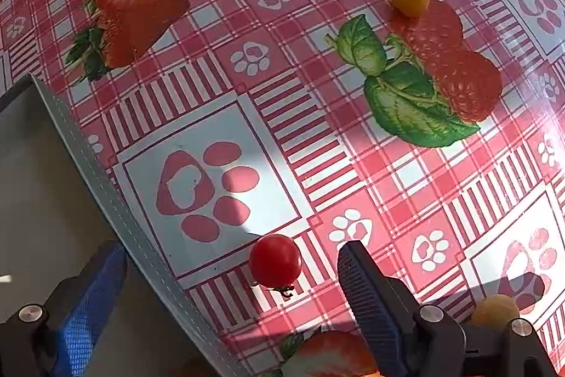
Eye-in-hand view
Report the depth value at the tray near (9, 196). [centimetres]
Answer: It's roughly 16.6 centimetres from the lens.
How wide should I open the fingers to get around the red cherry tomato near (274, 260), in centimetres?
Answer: Just about 2.2 centimetres.
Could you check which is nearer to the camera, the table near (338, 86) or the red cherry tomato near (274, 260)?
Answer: The red cherry tomato, I think.
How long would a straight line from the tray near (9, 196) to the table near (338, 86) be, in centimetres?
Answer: They're about 19.1 centimetres apart.
